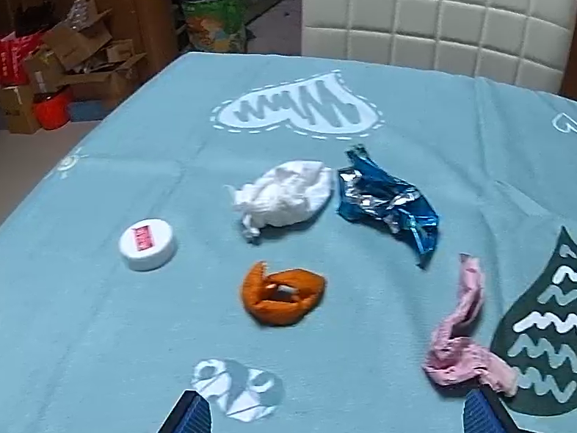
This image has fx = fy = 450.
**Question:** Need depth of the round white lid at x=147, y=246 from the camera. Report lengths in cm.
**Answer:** 27.9 cm

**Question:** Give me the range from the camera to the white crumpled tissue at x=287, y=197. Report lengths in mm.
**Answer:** 288 mm

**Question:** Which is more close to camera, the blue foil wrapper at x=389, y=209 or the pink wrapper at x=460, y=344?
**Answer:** the pink wrapper

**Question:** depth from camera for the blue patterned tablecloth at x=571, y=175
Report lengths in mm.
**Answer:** 365 mm

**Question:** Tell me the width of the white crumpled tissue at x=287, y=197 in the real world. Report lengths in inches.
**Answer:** 1.6 in

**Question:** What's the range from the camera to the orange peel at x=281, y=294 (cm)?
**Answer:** 25.8 cm

